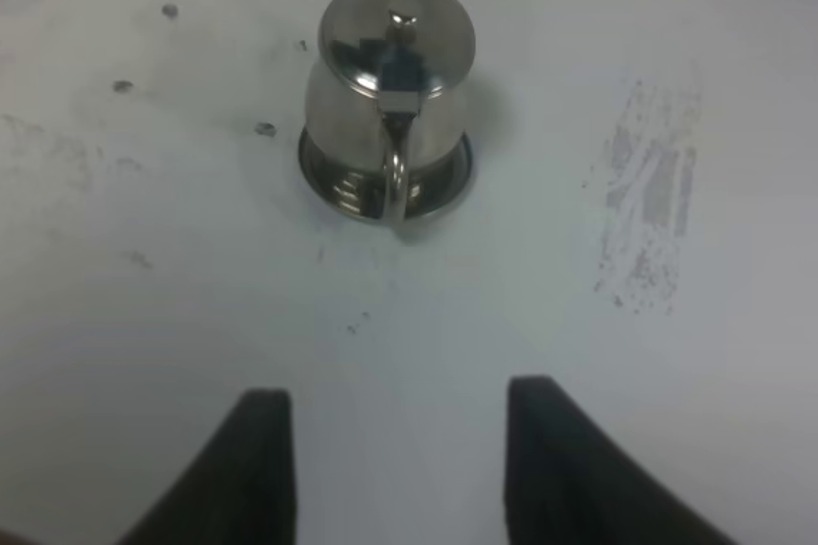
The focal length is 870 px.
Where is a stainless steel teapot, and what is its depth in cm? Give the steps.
Location: (396, 36)
Endpoints: (329, 157), (457, 2)
Size in pixels = √((457 − 329)² + (157 − 2)²) = 201 px
Real size ≈ 9.6 cm
Distance = focal length × real size / size in pixels = 870 × 9.6 / 201 = 41.6 cm
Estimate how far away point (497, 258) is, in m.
0.435
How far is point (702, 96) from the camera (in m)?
0.519
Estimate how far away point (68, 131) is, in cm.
47.4
